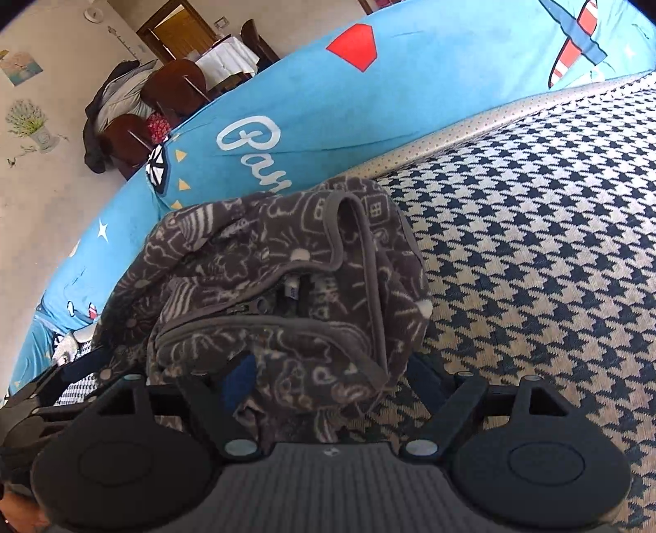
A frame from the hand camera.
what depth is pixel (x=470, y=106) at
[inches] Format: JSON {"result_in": 12.2}
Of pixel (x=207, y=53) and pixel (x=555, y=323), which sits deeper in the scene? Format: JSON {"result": "pixel (x=207, y=53)"}
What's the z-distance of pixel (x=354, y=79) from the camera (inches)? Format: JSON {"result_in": 12.5}
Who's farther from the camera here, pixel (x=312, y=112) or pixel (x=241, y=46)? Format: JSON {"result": "pixel (x=241, y=46)"}
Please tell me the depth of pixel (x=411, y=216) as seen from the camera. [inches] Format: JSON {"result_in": 11.3}
